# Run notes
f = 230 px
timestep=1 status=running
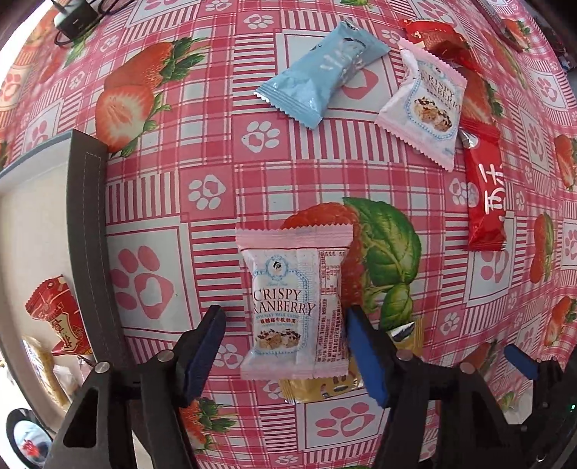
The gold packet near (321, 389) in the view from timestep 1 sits 126 millimetres from the camera.
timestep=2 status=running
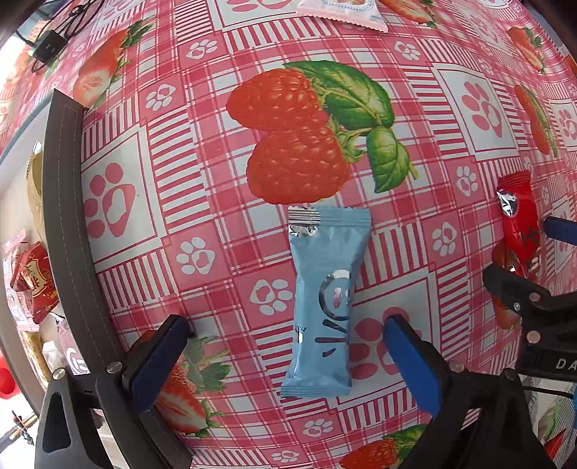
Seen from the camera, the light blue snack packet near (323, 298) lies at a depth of 111 millimetres.
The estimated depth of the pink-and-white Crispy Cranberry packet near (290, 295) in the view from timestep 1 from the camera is 120 millimetres.
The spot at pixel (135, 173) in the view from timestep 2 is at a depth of 128 millimetres.
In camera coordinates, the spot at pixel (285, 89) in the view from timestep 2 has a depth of 127 millimetres.
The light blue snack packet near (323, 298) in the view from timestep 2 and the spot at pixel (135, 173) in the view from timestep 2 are 141 millimetres apart.
